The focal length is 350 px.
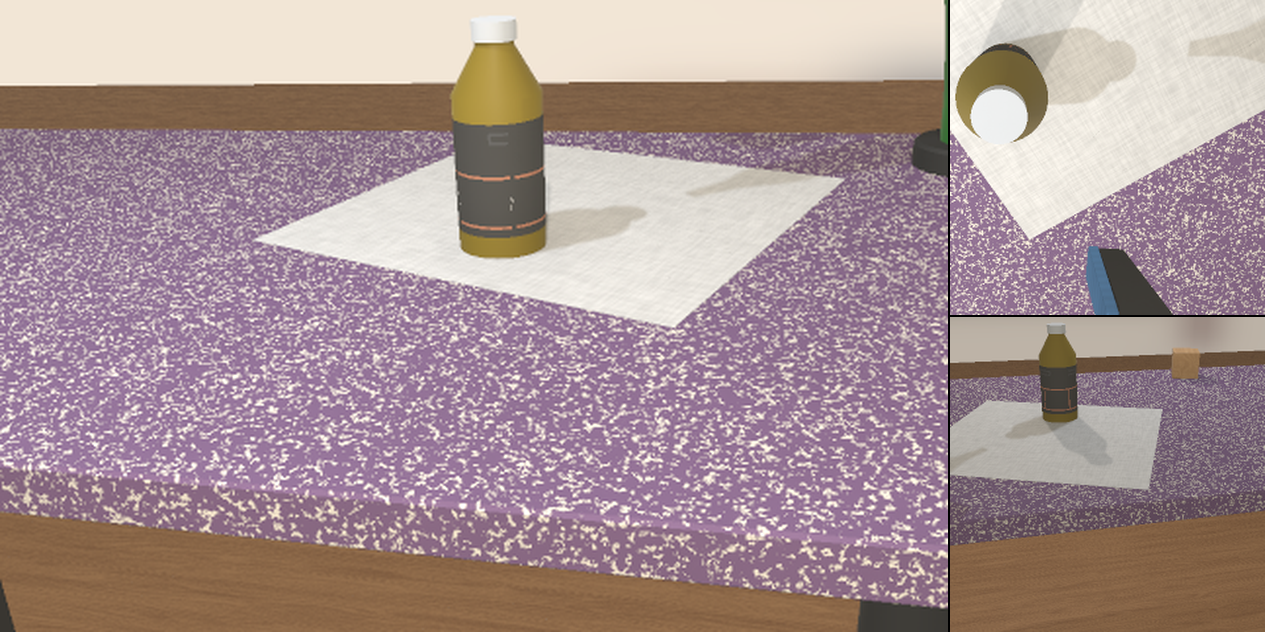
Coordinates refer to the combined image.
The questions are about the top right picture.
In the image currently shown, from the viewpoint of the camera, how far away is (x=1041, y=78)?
21.7cm

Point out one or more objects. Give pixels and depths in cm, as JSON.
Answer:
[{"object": "bottle", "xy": [1000, 102], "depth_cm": 17.2}]

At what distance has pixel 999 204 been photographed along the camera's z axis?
35.9cm

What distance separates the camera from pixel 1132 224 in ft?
1.333

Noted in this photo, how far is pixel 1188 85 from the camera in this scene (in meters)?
0.363

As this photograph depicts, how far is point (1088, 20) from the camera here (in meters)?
0.316

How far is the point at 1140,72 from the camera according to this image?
0.346 meters

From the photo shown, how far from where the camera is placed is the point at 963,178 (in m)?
0.339

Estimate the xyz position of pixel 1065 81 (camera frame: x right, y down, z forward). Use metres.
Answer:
(-0.041, -0.073, 0.330)

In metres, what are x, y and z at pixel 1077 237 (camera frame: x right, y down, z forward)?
(-0.036, 0.087, 0.396)

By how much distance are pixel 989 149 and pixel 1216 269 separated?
29.4 centimetres

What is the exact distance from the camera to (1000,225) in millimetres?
369
